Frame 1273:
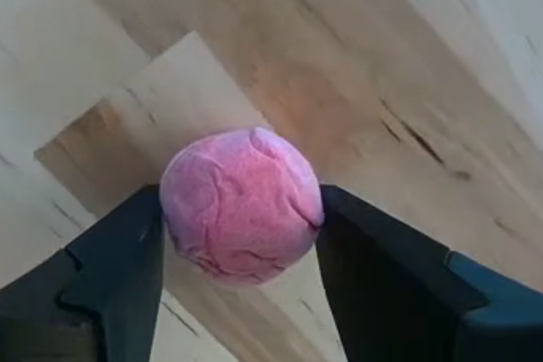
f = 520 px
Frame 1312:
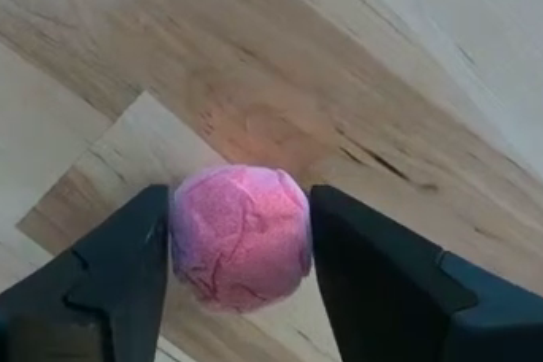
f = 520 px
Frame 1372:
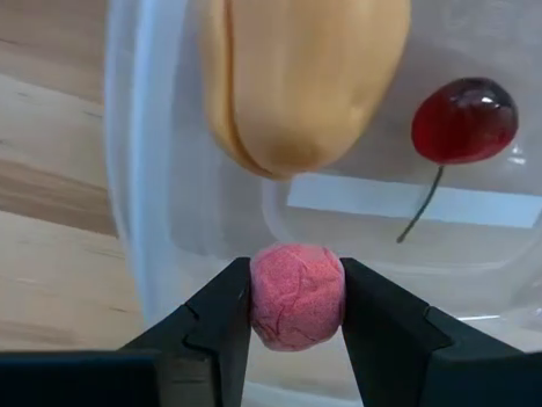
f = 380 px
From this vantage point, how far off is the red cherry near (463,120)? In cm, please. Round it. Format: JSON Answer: {"value_cm": 9}
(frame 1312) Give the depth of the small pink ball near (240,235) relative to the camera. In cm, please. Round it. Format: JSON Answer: {"value_cm": 9}
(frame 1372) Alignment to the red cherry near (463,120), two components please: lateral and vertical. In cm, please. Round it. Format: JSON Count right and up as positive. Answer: {"right_cm": 4, "up_cm": 5}
